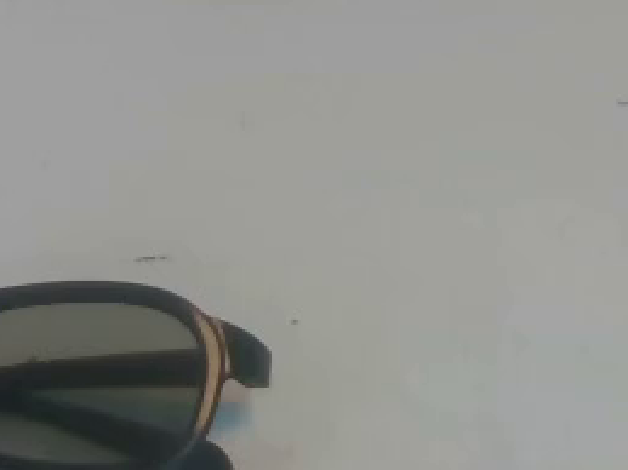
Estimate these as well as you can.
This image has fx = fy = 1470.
Input: Which lies at a shorter distance from the camera: the surface at (369, 23) or the surface at (386, 316)?
Output: surface at (386, 316)
Input: Checking: how far is the surface at (469, 211) from my camera right now? (in mm) Just the number.
Output: 413
Input: Say the depth of the surface at (333, 226). (in mm) Just the number.
Output: 409
Input: What's the z-distance of the surface at (27, 156) from the camera? (in mm) Just the number.
Output: 440
